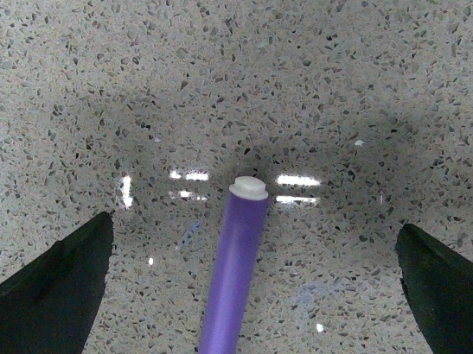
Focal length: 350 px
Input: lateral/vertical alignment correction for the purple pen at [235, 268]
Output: left 0.4 cm and down 3.1 cm
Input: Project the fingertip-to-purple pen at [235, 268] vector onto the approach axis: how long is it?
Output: 1.1 cm
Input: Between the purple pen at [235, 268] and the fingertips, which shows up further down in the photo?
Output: the purple pen at [235, 268]
